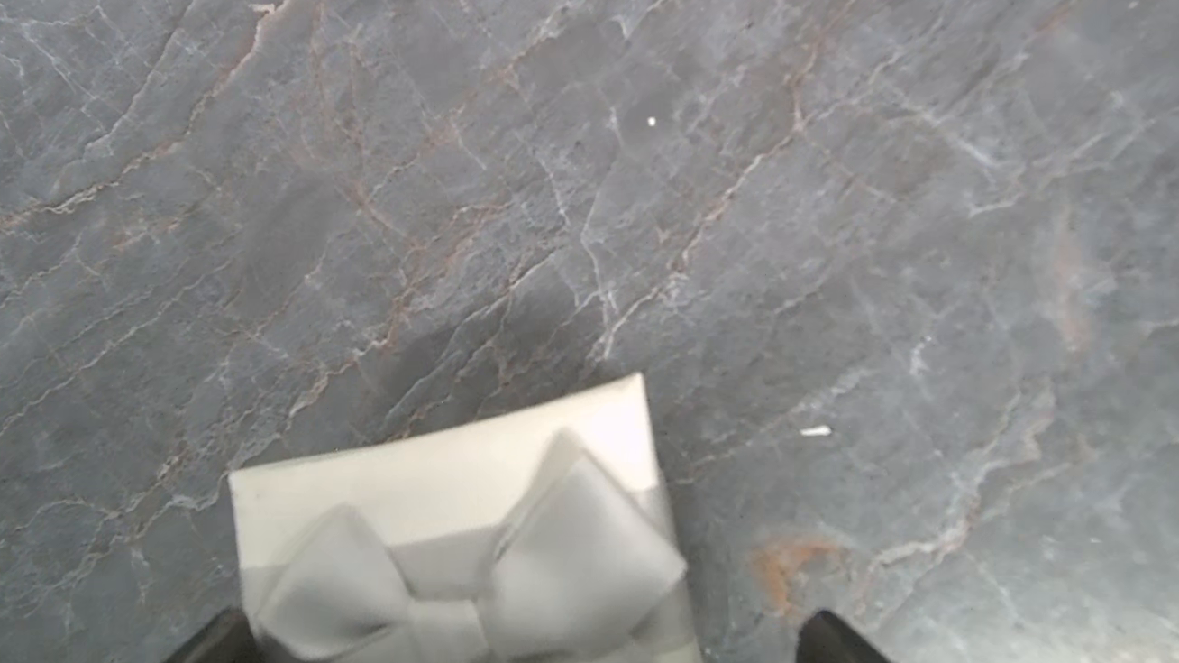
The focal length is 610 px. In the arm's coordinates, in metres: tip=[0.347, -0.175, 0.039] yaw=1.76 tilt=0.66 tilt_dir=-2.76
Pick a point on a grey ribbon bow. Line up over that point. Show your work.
Grey ribbon bow: at (585, 568)
Going straight down, the gripper lands at: (530, 627)
Offset right in the image ~ 0.009 m
Offset up in the image ~ 0.010 m
Image right, in the arm's axes = (cos(yaw), sin(yaw)) = (cos(1.76), sin(1.76)) = (-0.188, 0.982)
Image up, in the arm's axes = (-sin(yaw), cos(yaw)) = (-0.982, -0.188)
Move = offset right * image right + offset up * image up = 0.009 * (-0.188, 0.982) + 0.010 * (-0.982, -0.188) = (-0.012, 0.007) m
New position = tip + move = (0.347, -0.175) + (-0.012, 0.007) = (0.335, -0.168) m
Length of the move = sqrt((-0.012)**2 + 0.007**2) = 0.014 m
Lined up before moving (within 0.02 m)? 0.014 < 0.02, so yes
